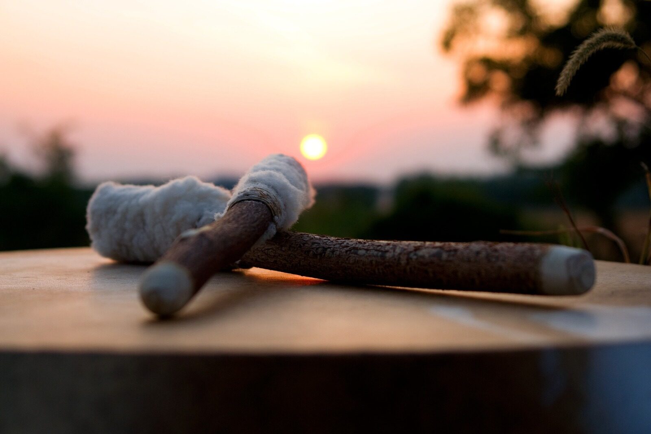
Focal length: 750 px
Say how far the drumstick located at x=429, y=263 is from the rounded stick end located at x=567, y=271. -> 6.4 cm.
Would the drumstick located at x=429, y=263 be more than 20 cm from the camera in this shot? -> Yes.
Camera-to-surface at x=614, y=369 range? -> 27.6 cm.
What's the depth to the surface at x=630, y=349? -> 27.8 cm.
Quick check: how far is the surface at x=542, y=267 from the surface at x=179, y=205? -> 24.8 cm.
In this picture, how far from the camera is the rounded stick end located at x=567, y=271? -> 31.9 cm.
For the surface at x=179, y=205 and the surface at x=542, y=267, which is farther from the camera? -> The surface at x=179, y=205.
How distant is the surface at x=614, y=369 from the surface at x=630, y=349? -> 1.0 cm.
